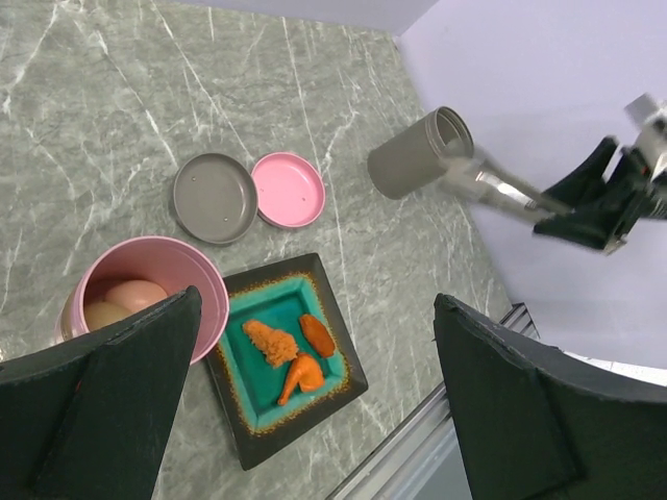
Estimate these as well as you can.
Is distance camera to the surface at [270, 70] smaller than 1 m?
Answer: yep
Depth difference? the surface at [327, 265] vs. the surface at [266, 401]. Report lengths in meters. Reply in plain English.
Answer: By about 0.137 m.
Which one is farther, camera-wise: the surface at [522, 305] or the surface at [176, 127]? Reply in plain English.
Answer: That would be the surface at [522, 305].
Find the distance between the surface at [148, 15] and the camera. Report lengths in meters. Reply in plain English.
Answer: The surface at [148, 15] sits about 0.547 m away.
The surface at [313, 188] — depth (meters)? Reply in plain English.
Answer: Looks like 0.614 m.
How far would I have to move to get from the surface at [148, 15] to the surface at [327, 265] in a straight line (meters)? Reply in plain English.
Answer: Roughly 0.425 m in a straight line.
